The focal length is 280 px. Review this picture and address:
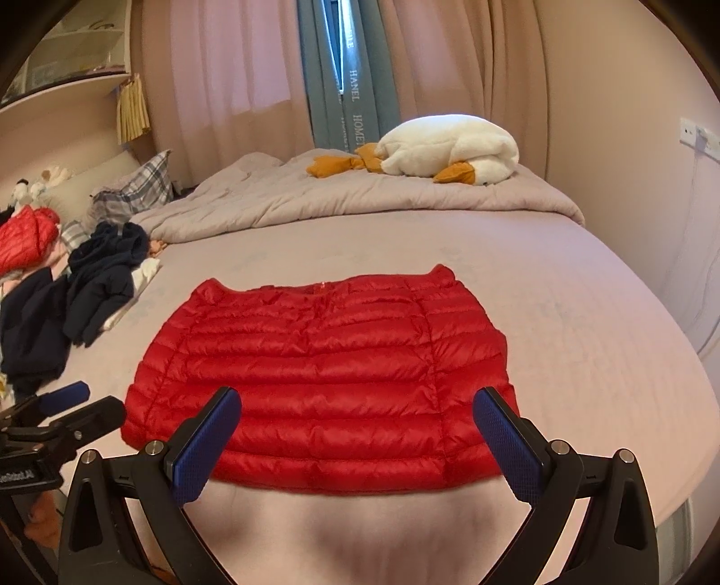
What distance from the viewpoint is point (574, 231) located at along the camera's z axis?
1.847ft

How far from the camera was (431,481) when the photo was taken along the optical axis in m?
0.181

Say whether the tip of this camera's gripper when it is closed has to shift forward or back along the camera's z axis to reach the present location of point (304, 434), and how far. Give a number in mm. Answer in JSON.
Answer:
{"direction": "forward", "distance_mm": 67}

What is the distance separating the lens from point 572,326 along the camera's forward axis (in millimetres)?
335

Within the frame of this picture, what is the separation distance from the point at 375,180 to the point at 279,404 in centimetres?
73.7

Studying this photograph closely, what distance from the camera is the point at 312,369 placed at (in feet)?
0.761

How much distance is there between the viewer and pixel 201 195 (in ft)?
3.357

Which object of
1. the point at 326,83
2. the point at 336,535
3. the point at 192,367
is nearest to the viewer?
the point at 336,535

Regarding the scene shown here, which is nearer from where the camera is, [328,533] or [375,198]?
[328,533]

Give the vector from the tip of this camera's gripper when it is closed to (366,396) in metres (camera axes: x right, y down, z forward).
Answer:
(0.004, 0.031, 0.084)

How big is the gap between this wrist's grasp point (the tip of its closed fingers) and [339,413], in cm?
9.1

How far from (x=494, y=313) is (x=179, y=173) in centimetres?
177.1

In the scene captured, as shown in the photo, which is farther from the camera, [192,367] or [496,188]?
[496,188]

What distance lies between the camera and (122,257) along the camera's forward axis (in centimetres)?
56.8

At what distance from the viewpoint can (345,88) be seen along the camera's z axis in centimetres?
105.8

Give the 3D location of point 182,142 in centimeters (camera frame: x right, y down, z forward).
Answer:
(-103.6, -98.4, 116.0)

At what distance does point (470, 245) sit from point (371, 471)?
0.504 meters

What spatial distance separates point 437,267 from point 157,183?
4.475ft

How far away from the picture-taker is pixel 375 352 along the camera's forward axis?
241mm

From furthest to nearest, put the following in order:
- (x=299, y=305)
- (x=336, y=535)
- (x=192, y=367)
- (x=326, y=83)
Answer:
(x=326, y=83), (x=299, y=305), (x=192, y=367), (x=336, y=535)

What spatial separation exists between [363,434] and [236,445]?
0.358 ft

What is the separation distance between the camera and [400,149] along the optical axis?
2.529ft

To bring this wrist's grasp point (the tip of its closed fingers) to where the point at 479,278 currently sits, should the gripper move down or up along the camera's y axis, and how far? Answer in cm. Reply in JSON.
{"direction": "up", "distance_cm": 9.3}

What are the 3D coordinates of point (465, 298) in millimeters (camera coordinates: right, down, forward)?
(119, -14, 296)

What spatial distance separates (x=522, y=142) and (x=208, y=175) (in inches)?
69.83

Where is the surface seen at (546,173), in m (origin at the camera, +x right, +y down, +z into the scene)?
(1.062, -0.781, 1.172)

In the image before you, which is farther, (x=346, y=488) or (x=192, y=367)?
(x=192, y=367)
